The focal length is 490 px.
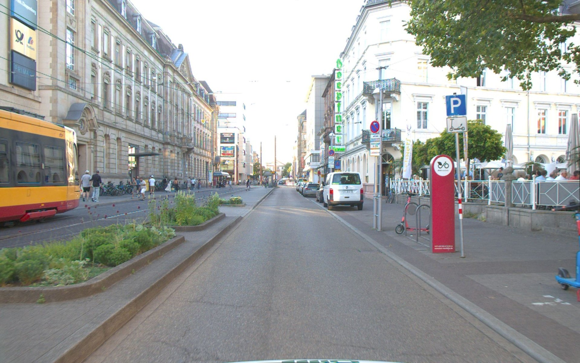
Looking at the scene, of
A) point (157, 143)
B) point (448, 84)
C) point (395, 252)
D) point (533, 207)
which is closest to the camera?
point (395, 252)

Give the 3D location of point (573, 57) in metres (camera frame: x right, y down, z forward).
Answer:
(9.82, -4.05, 17.18)

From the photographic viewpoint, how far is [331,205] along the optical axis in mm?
25994

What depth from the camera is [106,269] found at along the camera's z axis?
6848 mm

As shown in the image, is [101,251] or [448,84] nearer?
[101,251]

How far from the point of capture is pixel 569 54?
1688cm

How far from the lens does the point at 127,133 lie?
52.2 m

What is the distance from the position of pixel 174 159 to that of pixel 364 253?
64.6 meters

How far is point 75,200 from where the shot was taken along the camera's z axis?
18314mm

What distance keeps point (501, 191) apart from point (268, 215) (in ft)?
30.9

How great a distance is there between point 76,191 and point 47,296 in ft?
47.0

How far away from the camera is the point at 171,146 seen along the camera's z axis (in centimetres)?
7038

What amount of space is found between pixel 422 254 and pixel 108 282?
6.47 metres

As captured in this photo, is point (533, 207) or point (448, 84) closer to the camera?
point (533, 207)

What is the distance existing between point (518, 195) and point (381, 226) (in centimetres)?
451

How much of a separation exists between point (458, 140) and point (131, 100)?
136 ft

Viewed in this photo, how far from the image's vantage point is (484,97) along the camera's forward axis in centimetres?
4238

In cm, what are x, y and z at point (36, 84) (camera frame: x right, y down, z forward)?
(-1834, -638, 3468)

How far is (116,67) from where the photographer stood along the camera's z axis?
49.0 meters

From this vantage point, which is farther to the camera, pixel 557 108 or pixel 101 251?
pixel 557 108

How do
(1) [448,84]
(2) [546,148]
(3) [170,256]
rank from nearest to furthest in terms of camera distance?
(3) [170,256]
(1) [448,84]
(2) [546,148]

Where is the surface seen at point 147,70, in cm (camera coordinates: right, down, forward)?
(-1836, -1275, 6072)

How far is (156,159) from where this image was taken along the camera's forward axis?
2549 inches
